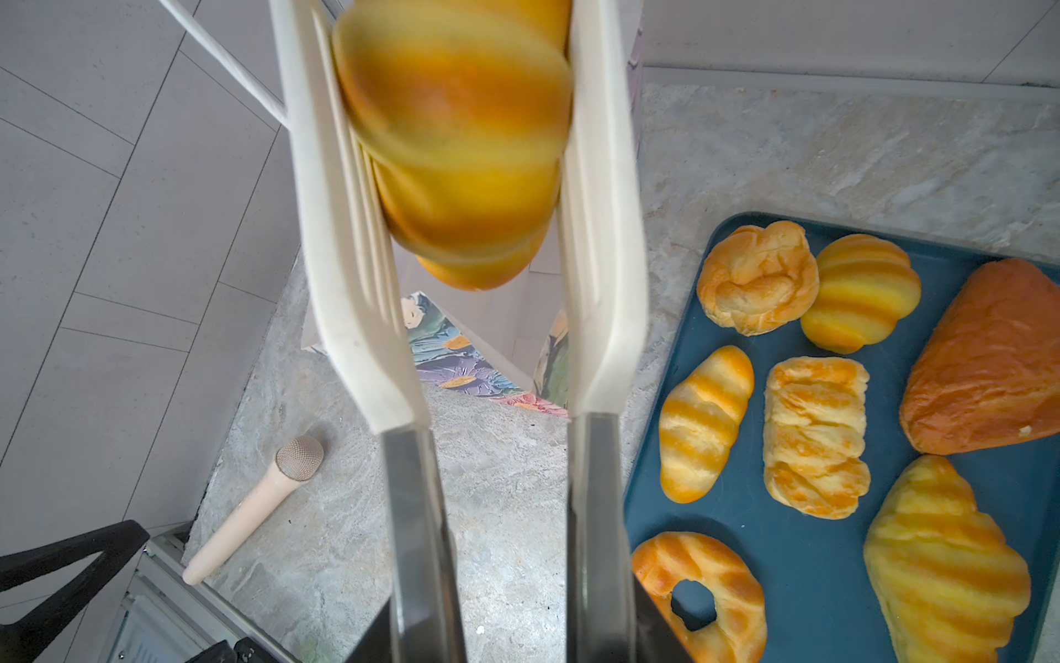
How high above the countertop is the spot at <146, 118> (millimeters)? 161 millimeters
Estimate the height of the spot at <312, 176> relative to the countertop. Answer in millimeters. 338 millimeters
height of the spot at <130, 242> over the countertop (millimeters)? 136 millimeters
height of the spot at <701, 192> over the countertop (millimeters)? 0 millimeters
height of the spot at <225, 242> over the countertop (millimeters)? 48 millimeters
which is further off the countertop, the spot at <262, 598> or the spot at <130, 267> the spot at <130, 267>
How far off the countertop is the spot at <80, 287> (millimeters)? 158 millimeters
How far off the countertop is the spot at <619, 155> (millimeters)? 322 millimeters
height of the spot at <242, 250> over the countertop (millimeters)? 26 millimeters
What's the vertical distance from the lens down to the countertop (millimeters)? 382 millimeters
